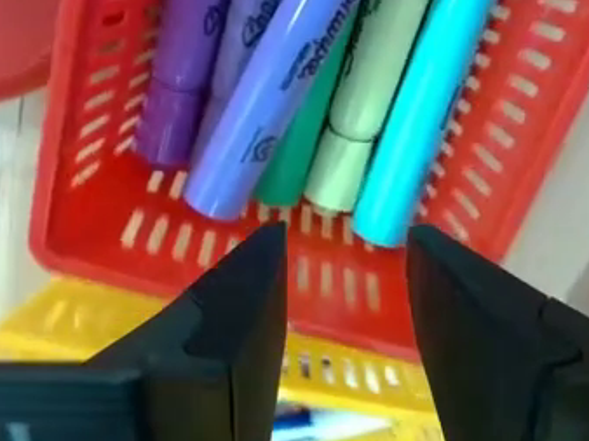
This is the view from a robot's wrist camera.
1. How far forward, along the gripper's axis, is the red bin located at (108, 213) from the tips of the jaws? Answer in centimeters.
Close to 4.2 centimeters.
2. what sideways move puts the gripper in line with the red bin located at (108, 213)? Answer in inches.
2.5 inches to the left, approximately.
